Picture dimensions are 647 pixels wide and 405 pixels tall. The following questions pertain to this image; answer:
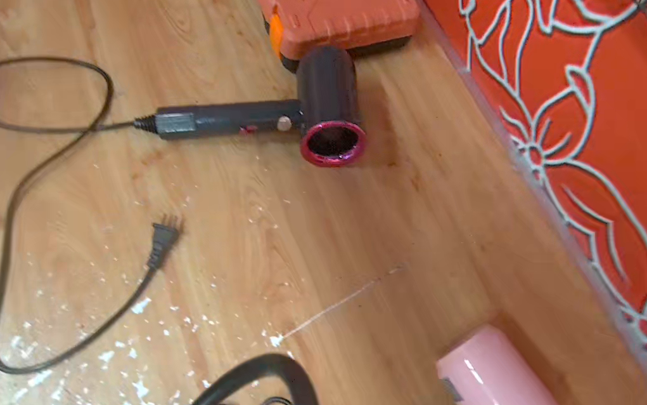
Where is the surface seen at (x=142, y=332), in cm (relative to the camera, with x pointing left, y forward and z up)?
(18.0, 40.9, -12.2)

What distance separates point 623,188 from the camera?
0.47 m

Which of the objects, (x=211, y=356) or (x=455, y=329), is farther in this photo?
(x=455, y=329)

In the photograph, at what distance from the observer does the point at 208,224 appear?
1.550ft

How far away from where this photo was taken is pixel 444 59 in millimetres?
634

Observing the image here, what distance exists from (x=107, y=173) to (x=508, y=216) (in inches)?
18.71

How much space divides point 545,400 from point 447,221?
211 millimetres

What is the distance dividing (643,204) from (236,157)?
17.71 inches

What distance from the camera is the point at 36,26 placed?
0.57 metres

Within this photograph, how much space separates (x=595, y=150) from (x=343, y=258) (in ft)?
1.01

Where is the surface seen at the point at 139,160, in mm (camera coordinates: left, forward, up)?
(213, 500, 43)

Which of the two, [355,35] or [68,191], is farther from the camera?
[355,35]

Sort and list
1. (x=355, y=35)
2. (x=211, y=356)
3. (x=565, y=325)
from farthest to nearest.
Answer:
(x=355, y=35) → (x=565, y=325) → (x=211, y=356)

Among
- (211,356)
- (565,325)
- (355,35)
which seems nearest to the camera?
(211,356)

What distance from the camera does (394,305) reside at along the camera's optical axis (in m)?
0.45

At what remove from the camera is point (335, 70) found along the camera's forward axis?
1.647 feet

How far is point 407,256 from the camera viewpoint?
48.4cm

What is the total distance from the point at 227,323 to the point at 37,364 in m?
0.18

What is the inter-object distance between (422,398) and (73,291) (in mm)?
368

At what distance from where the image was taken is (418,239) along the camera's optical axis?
496mm

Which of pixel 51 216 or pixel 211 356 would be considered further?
pixel 51 216

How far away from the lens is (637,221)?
1.534 ft

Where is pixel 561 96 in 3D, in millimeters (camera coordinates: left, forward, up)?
(-280, 523, 112)
